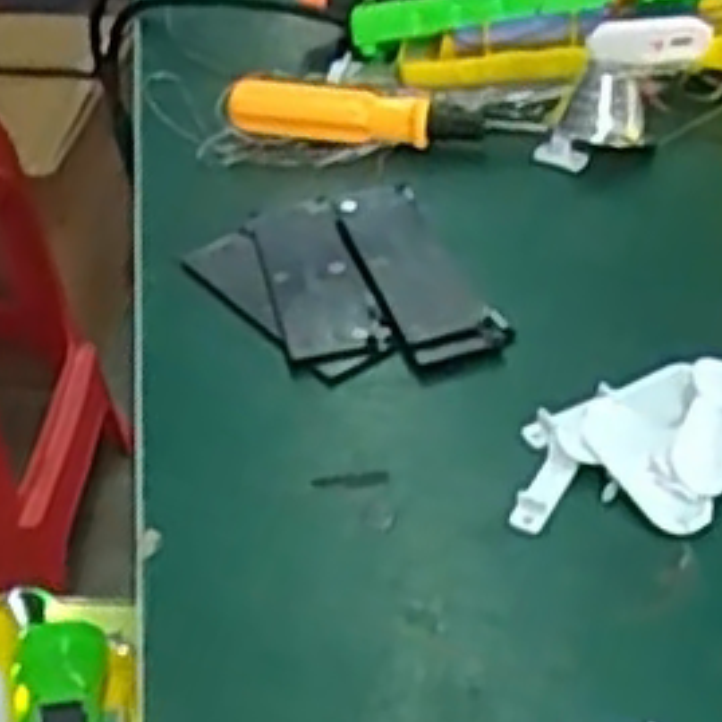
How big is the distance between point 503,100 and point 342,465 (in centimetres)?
22.2

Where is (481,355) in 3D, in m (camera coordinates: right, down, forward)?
(0.040, -0.002, 0.507)

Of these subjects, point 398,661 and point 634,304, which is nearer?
point 398,661

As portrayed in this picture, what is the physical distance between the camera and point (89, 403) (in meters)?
1.604

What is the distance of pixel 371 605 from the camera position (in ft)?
1.393

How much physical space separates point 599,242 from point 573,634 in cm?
19.5

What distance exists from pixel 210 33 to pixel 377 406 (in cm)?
28.9

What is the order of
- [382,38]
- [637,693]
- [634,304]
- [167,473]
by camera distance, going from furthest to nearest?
[382,38] → [634,304] → [167,473] → [637,693]

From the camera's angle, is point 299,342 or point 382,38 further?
point 382,38

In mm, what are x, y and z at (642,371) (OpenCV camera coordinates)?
(90, 3, 488)

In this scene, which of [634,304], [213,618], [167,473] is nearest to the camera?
[213,618]

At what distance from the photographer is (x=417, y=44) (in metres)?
0.635

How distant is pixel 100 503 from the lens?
5.492ft

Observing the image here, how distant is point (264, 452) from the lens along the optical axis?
47.9 cm

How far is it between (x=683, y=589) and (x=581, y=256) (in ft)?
0.560

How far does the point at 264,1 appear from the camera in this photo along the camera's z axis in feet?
2.303

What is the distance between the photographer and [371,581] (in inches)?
17.03

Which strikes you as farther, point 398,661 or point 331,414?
point 331,414

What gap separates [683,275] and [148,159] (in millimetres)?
230

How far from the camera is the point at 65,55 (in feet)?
5.841

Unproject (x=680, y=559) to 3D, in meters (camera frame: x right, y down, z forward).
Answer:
(0.090, 0.056, 0.431)

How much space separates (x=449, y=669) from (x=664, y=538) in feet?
0.253

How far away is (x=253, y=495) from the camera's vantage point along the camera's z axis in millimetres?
466
